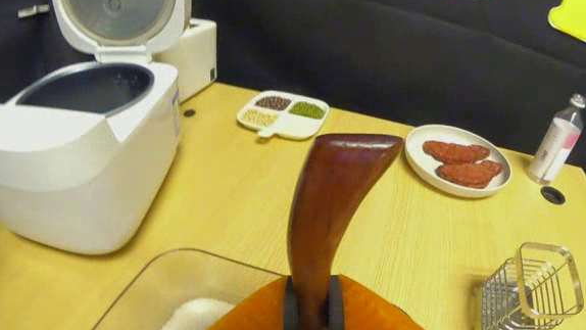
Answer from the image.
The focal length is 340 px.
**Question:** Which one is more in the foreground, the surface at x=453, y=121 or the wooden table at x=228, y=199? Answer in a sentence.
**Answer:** Of the surface at x=453, y=121 and the wooden table at x=228, y=199, nearest the camera position is the wooden table at x=228, y=199.

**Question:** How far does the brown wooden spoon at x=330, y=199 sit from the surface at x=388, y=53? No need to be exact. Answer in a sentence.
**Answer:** distance from the surface at x=388, y=53 to the brown wooden spoon at x=330, y=199 is roughly 26 inches

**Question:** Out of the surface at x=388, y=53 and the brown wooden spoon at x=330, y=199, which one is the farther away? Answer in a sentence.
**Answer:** In this photo, of the surface at x=388, y=53 and the brown wooden spoon at x=330, y=199, the more distant one is the surface at x=388, y=53.

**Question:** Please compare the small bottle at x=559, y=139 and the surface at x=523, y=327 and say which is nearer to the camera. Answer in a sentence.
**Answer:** For the small bottle at x=559, y=139 versus the surface at x=523, y=327, closer to the camera is the surface at x=523, y=327.

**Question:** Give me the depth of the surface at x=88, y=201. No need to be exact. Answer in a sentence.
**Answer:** The camera is separated from the surface at x=88, y=201 by 10 inches.

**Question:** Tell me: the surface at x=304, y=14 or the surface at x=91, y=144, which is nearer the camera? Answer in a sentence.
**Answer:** In the comparison between the surface at x=304, y=14 and the surface at x=91, y=144, the closer to the camera is the surface at x=91, y=144.

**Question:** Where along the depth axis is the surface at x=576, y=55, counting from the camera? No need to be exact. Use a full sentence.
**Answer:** The camera's distance to the surface at x=576, y=55 comes out to 20 inches.

